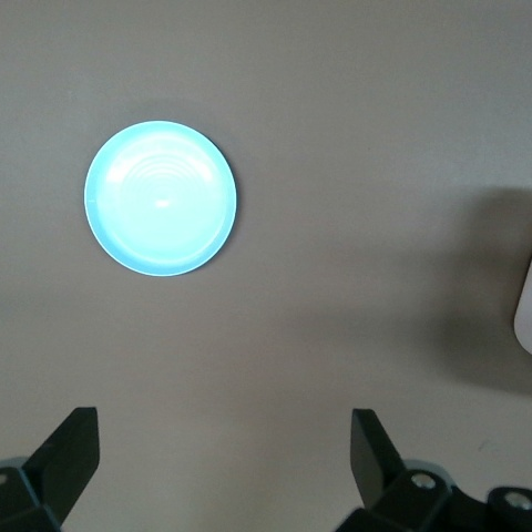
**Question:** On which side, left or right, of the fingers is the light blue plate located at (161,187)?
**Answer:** left

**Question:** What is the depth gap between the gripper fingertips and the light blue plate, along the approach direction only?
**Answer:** 14.8 in

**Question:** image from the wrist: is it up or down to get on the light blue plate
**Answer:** up

